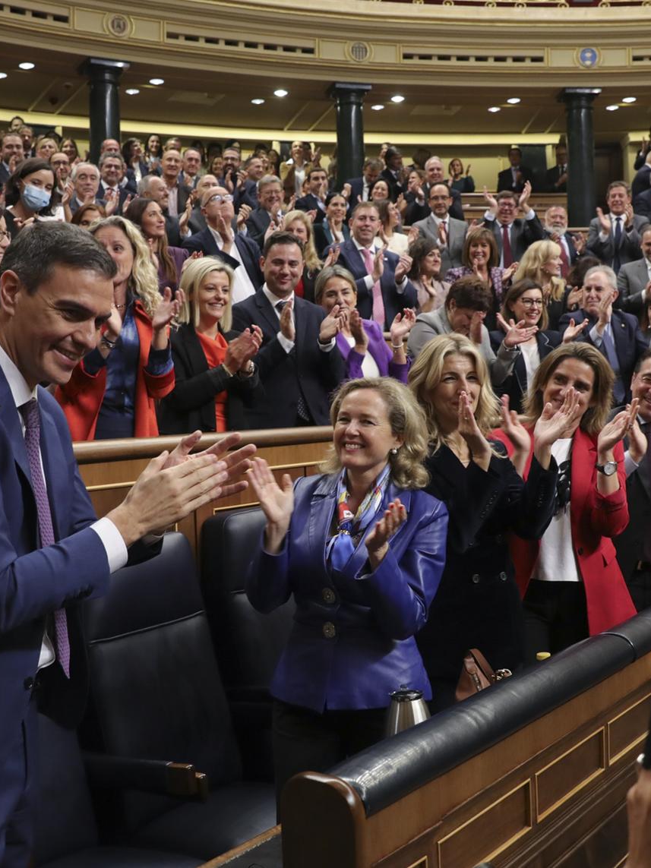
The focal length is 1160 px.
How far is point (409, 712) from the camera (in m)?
1.498
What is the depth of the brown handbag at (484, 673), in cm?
184.7
